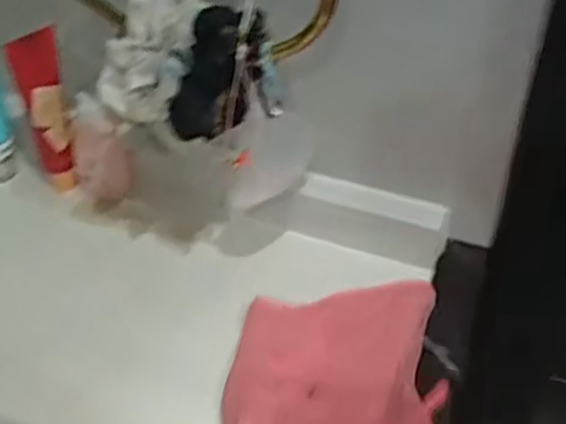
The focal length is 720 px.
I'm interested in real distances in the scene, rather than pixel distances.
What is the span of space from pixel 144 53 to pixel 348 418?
0.294 metres

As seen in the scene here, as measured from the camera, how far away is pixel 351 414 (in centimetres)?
50.4

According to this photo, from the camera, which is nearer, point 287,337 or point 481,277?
point 287,337

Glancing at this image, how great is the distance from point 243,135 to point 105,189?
23.0cm

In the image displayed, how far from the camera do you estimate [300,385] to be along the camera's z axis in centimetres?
51.2

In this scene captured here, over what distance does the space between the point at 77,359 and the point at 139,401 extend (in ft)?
0.207

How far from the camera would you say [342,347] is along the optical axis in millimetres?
566

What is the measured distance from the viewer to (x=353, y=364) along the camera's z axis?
554mm

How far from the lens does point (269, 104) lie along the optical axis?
0.518 metres

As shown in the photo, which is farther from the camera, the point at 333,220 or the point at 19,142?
the point at 19,142

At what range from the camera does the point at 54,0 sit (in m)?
0.671

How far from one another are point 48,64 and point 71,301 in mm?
224

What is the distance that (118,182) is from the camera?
0.703m

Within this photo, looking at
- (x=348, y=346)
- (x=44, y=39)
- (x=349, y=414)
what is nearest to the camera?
(x=349, y=414)

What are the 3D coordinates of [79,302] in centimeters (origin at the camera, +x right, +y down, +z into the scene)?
(-17.0, 7.6, 59.2)

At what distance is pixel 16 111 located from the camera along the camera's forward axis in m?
0.722

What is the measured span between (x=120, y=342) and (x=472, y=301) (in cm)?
34.4

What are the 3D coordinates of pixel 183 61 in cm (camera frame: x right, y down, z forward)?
(-7.0, -10.6, 50.0)

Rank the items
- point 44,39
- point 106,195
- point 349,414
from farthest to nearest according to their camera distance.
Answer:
point 106,195, point 44,39, point 349,414

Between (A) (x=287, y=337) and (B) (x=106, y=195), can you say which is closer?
(A) (x=287, y=337)

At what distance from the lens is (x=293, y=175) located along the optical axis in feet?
1.836

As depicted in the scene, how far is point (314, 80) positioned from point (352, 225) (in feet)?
0.487

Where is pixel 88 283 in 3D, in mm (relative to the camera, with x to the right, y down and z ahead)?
(-166, 61, 605)
